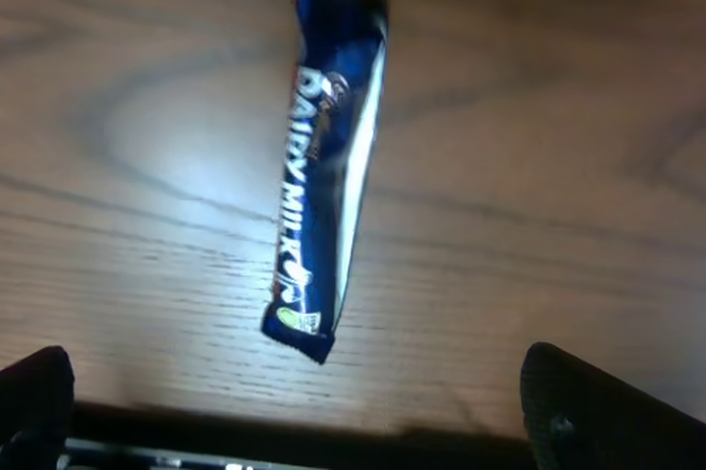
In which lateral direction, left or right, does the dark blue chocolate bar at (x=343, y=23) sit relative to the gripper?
right
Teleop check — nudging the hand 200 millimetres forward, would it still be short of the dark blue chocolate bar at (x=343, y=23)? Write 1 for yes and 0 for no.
0
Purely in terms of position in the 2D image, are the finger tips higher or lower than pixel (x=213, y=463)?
higher
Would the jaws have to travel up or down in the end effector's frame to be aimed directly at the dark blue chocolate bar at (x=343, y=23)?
up
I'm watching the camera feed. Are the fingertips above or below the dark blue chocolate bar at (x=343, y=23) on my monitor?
below
